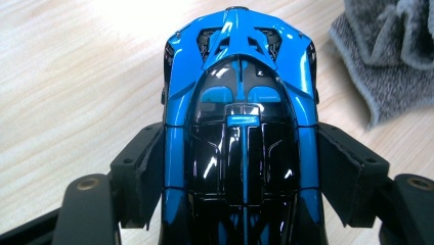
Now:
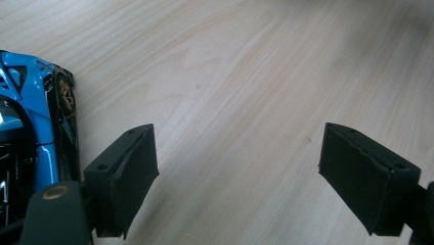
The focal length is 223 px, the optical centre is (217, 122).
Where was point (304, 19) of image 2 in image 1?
out of view
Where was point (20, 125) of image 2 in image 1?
moved
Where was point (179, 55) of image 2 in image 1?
hidden
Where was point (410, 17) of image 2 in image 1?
out of view
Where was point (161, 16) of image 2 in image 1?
hidden
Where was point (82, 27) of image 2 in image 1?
hidden
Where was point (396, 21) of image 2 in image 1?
out of view
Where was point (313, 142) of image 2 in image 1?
out of view
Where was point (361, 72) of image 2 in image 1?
out of view
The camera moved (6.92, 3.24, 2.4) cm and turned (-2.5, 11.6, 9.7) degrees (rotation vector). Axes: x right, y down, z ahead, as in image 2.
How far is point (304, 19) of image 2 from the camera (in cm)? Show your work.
Same point in image 1: out of view, so can't triangulate
Estimated depth ≈ 20.3 cm
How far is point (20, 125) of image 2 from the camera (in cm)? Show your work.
Same point in image 1: it moved, so can't triangulate
Estimated depth ≈ 10.2 cm
